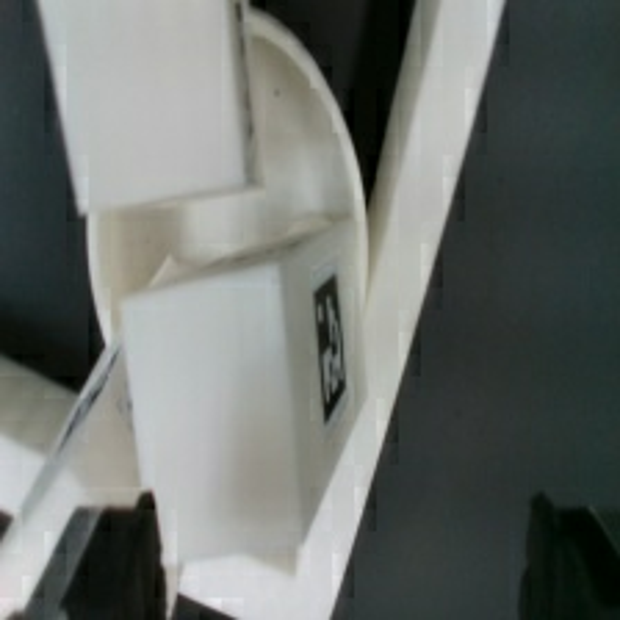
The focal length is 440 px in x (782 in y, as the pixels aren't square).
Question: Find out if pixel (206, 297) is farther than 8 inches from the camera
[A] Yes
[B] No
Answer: [B] No

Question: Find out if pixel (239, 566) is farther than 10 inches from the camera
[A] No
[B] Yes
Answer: [A] No

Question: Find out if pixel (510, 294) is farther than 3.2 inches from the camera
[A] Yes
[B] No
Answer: [A] Yes

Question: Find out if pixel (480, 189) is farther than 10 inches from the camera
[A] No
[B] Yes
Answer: [A] No

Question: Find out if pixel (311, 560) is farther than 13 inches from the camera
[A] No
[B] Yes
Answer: [A] No

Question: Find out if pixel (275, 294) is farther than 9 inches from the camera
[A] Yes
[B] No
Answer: [B] No

